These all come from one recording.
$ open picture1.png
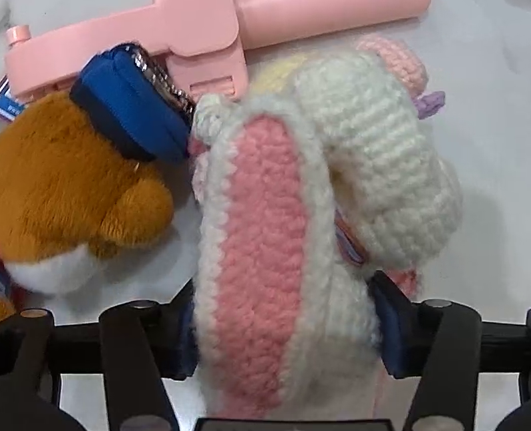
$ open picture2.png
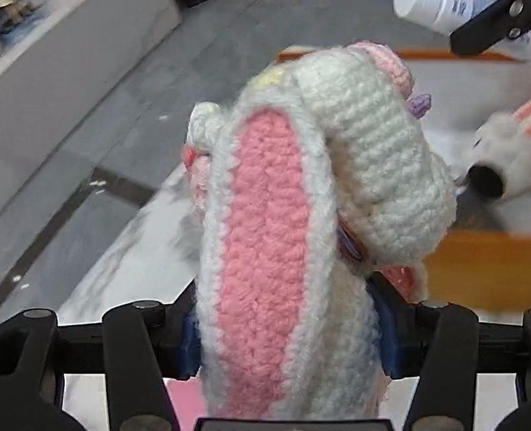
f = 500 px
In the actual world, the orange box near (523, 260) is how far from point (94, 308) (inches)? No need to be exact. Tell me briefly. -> The orange box near (523, 260) and point (94, 308) sit about 16 in from each other.
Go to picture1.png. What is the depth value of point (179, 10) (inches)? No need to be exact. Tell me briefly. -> Along the camera's viewing axis, point (179, 10) is 6 in out.
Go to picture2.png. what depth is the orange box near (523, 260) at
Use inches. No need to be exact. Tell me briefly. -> Seen from the camera, the orange box near (523, 260) lies at a depth of 12 in.
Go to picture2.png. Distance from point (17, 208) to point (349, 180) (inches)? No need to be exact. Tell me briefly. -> The estimated distance from point (17, 208) to point (349, 180) is 53 in.
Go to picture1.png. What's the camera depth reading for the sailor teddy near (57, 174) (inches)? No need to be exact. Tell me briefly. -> The camera sees the sailor teddy near (57, 174) at a depth of 5 in.
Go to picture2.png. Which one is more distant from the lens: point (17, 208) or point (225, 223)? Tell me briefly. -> As for point (17, 208) and point (225, 223), the farther away is point (17, 208).
